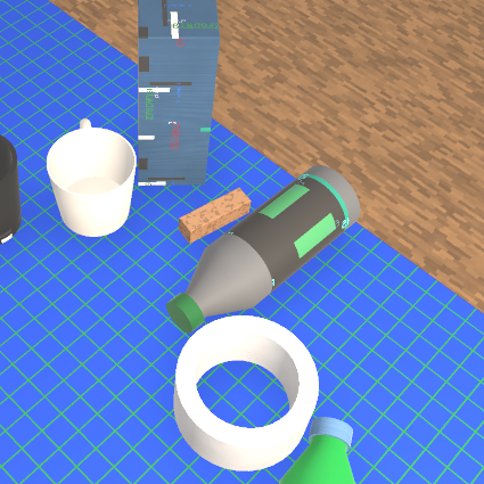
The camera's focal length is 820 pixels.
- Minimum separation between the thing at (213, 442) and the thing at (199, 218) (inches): 4.0 in
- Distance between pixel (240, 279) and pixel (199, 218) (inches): 3.7 in
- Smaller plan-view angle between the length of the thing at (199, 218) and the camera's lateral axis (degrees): 36 degrees
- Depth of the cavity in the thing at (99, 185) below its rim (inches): 2.3 in
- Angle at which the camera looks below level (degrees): 55 degrees
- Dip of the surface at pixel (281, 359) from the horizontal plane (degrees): 90 degrees
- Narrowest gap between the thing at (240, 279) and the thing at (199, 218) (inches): 0.8 in
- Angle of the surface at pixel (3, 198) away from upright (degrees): 4 degrees
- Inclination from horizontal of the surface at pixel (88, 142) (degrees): 85 degrees
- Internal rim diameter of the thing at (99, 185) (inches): 2.8 in
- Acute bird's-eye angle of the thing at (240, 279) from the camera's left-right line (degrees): 46 degrees
